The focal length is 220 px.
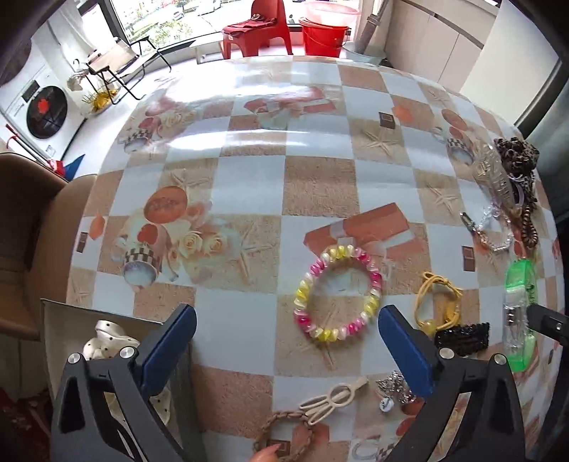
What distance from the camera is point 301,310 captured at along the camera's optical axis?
0.155m

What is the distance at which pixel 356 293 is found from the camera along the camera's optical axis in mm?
160

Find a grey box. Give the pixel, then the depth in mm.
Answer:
(107, 320), 122 mm

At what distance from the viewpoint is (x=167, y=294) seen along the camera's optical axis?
0.535 ft

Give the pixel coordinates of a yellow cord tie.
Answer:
(437,302)

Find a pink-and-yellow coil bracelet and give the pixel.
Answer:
(337,293)

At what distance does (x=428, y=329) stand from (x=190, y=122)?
0.326m

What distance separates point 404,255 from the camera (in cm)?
16.7

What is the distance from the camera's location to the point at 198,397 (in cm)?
13.6

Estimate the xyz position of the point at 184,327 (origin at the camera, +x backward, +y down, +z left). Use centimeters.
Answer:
(-9.3, 4.1, 5.0)

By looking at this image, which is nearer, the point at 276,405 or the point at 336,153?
the point at 276,405

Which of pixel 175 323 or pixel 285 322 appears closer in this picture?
pixel 175 323

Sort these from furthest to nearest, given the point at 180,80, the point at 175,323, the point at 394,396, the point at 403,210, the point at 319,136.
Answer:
the point at 180,80 → the point at 319,136 → the point at 403,210 → the point at 394,396 → the point at 175,323

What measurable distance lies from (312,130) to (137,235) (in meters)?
0.208

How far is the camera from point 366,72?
236mm

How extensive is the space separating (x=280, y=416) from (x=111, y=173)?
32.2 cm

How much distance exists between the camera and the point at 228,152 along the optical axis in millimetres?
202

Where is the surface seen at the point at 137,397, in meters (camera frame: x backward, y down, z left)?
(-0.042, 0.047, 0.045)

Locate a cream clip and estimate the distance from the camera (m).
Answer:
(334, 398), 0.133 m

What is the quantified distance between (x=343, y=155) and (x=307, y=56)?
0.213m

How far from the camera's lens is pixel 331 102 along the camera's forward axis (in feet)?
0.712
